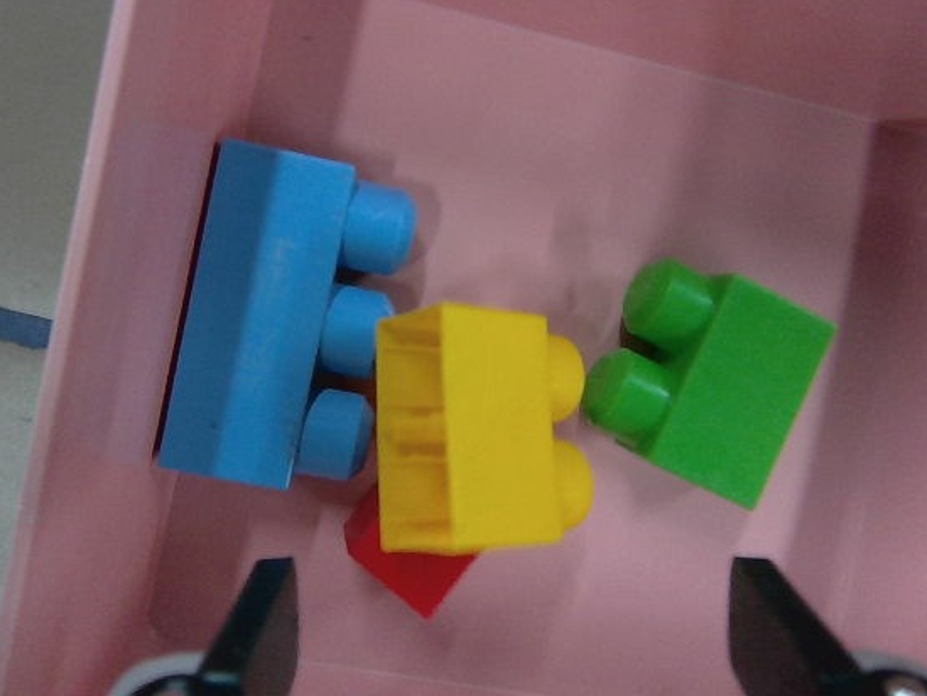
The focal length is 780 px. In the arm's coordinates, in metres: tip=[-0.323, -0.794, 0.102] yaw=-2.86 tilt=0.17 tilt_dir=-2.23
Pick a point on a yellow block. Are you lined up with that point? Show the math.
Yellow block: at (473, 426)
Spot straight below the gripper: (505, 546)
Offset right in the image ≈ -0.006 m
Offset up in the image ≈ 0.027 m
Image right, in the arm's axes = (cos(yaw), sin(yaw)) = (cos(-2.86), sin(-2.86)) = (-0.961, -0.278)
Image up, in the arm's axes = (-sin(yaw), cos(yaw)) = (0.278, -0.961)
Move = offset right × image right + offset up × image up = -0.006 × (-0.961, -0.278) + 0.027 × (0.278, -0.961) = (0.013, -0.024) m
Target = tip + move = (-0.323, -0.794) + (0.013, -0.024) = (-0.310, -0.818) m
Length of the move = √(0.013² + (-0.024)²) = 0.027 m
Lined up (within 0.02 m)? 0.027 ≥ 0.02, so no
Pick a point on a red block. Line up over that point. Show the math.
Red block: at (414, 570)
Spot straight below the gripper: (505, 546)
Offset right in the image ≈ -0.017 m
Offset up in the image ≈ -0.025 m
Image right, in the arm's axes = (cos(yaw), sin(yaw)) = (cos(-2.86), sin(-2.86)) = (-0.961, -0.278)
Image up, in the arm's axes = (-sin(yaw), cos(yaw)) = (0.278, -0.961)
Move = offset right × image right + offset up × image up = -0.017 × (-0.961, -0.278) + (-0.025) × (0.278, -0.961) = (0.009, 0.029) m
Target = tip + move = (-0.323, -0.794) + (0.009, 0.029) = (-0.314, -0.765) m
Length of the move = √(0.009² + 0.029²) = 0.030 m
Lined up before the move (within 0.02 m)? 0.030 ≥ 0.02, so no
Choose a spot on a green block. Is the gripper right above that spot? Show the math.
Green block: at (726, 382)
Spot straight below the gripper: (505, 546)
Offset right in the image ≈ 0.079 m
Offset up in the image ≈ 0.028 m
Image right, in the arm's axes = (cos(yaw), sin(yaw)) = (cos(-2.86), sin(-2.86)) = (-0.961, -0.278)
Image up, in the arm's axes = (-sin(yaw), cos(yaw)) = (0.278, -0.961)
Move = offset right × image right + offset up × image up = 0.079 × (-0.961, -0.278) + 0.028 × (0.278, -0.961) = (-0.068, -0.049) m
Target = tip + move = (-0.323, -0.794) + (-0.068, -0.049) = (-0.391, -0.843) m
Length of the move = √((-0.068)² + (-0.049)²) = 0.084 m
Lined up (within 0.02 m)? 0.084 ≥ 0.02, so no
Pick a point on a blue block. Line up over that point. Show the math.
Blue block: at (272, 331)
Spot straight below the gripper: (505, 546)
Offset right in the image ≈ -0.056 m
Offset up in the image ≈ 0.047 m
Image right, in the arm's axes = (cos(yaw), sin(yaw)) = (cos(-2.86), sin(-2.86)) = (-0.961, -0.278)
Image up, in the arm's axes = (-sin(yaw), cos(yaw)) = (0.278, -0.961)
Move = offset right × image right + offset up × image up = -0.056 × (-0.961, -0.278) + 0.047 × (0.278, -0.961) = (0.067, -0.030) m
Target = tip + move = (-0.323, -0.794) + (0.067, -0.030) = (-0.256, -0.824) m
Length of the move = √(0.067² + (-0.030)²) = 0.073 m
Lined up before the move (within 0.02 m)? 0.073 ≥ 0.02, so no
